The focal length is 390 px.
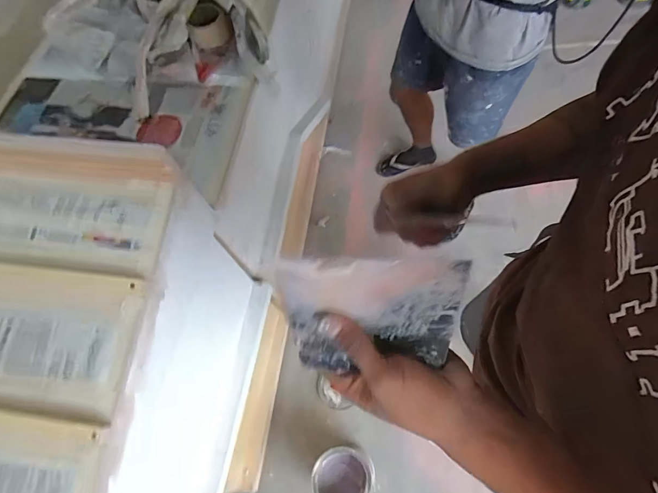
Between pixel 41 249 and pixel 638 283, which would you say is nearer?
pixel 638 283

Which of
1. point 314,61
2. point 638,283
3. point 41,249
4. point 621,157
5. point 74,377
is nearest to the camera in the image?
point 638,283

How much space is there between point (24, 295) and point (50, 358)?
105mm

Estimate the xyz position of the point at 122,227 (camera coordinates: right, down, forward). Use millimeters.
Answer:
(-313, -29, 633)

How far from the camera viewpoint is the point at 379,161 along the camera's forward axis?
173.4cm

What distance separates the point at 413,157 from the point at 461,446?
147.6 centimetres

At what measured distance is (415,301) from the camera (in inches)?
11.70

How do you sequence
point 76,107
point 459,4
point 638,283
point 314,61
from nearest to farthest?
point 638,283, point 459,4, point 76,107, point 314,61

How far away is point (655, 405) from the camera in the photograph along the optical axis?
22.5 centimetres

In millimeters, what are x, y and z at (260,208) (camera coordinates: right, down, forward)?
(-235, -135, 1414)

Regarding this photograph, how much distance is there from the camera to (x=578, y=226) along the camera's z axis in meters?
0.350

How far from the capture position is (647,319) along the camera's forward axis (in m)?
0.220

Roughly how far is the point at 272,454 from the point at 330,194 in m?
1.001

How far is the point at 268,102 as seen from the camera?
1504 mm

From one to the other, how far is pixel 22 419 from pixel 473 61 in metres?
1.034

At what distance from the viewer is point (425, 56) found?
102.8cm

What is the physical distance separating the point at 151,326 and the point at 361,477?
81.5 centimetres

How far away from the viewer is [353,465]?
1125mm

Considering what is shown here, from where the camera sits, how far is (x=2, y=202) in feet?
2.208

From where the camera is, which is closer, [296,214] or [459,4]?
[459,4]

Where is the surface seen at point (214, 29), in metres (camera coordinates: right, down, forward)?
(-0.273, -0.525, 0.976)

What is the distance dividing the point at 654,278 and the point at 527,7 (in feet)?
2.492

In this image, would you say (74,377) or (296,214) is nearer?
(74,377)
